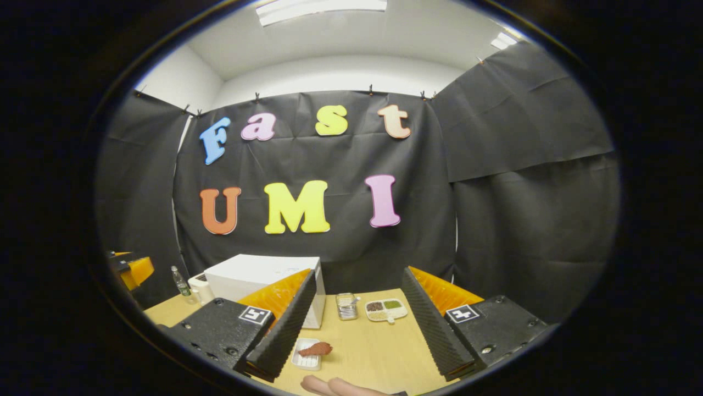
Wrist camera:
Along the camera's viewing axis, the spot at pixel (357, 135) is 958 millimeters out.
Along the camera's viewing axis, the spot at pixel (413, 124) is 991 millimeters out.
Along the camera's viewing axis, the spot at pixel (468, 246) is 822 millimeters out.
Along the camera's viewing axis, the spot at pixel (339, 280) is 865 millimeters out.
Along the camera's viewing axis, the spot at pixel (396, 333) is 441 millimeters out.
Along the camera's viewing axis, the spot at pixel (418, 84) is 1104 millimeters out.
